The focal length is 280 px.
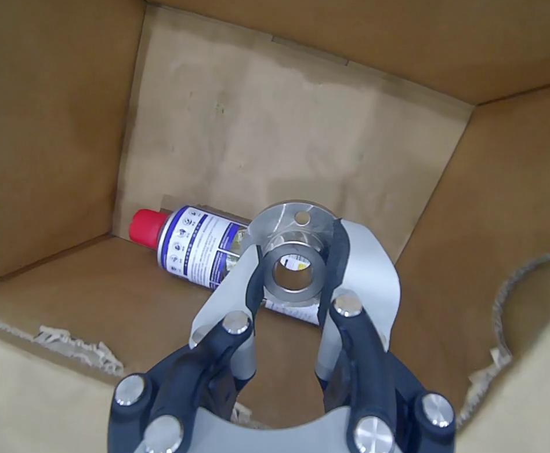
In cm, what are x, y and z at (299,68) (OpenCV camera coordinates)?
(2.0, -13.1, 23.4)

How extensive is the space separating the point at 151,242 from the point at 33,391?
126 millimetres

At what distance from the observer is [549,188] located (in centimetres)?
12.2

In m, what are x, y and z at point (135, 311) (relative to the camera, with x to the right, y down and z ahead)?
(-0.101, 0.061, 0.197)

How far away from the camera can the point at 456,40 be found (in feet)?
0.464

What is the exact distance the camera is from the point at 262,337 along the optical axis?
0.212 metres

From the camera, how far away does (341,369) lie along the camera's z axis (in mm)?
76

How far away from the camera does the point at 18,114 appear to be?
16.6 cm

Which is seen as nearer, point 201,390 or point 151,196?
point 201,390

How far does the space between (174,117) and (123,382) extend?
0.784 ft

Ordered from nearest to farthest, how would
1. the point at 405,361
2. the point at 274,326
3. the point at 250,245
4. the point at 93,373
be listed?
the point at 250,245 < the point at 93,373 < the point at 405,361 < the point at 274,326

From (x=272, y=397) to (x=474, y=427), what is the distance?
0.110 metres

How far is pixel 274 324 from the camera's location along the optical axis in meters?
0.230

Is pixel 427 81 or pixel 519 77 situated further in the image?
pixel 427 81

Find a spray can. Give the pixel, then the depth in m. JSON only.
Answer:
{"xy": [192, 244], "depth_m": 0.218}

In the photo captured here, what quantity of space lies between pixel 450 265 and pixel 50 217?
29.6 centimetres

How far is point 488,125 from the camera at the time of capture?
0.632 ft

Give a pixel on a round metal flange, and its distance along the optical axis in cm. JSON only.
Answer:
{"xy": [282, 219], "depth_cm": 12.6}

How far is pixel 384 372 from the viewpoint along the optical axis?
0.217ft
